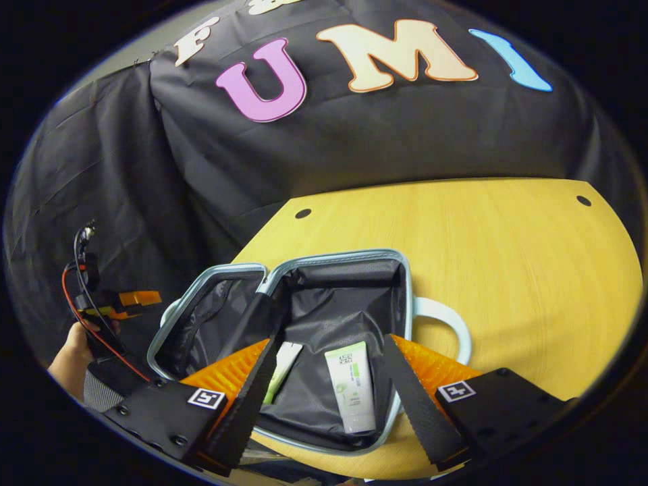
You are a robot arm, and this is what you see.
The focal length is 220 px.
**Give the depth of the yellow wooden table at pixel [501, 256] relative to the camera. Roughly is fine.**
0.31 metres.

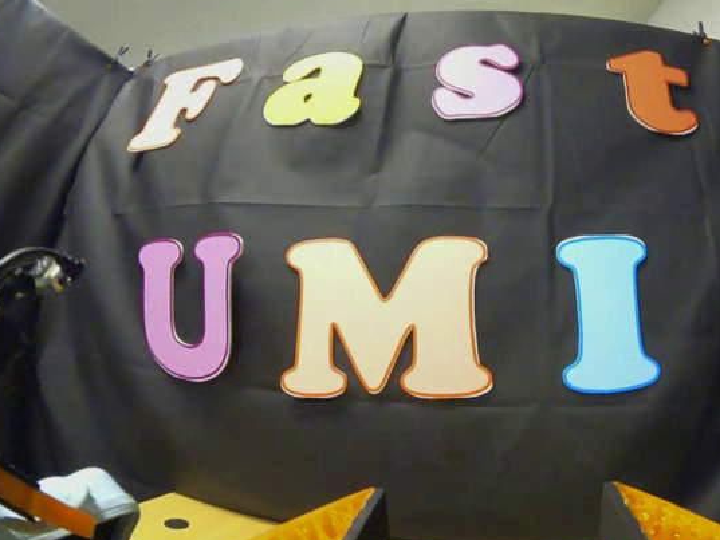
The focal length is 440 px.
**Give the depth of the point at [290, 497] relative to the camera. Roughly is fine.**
0.70 metres.

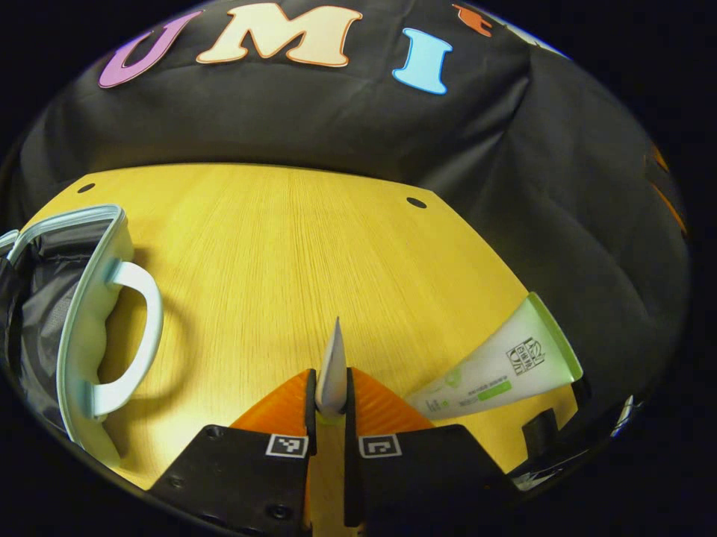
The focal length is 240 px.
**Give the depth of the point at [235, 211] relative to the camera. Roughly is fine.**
0.33 metres.

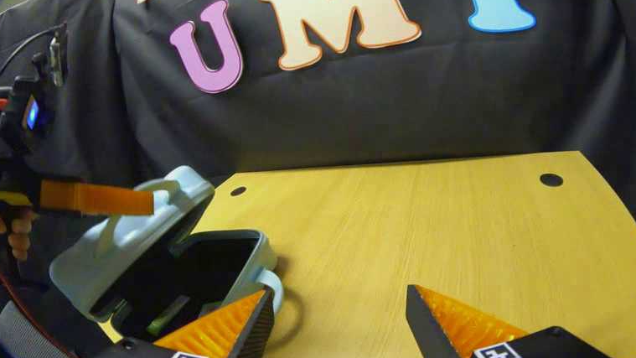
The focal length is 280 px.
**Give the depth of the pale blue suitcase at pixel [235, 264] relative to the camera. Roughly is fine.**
0.50 metres.

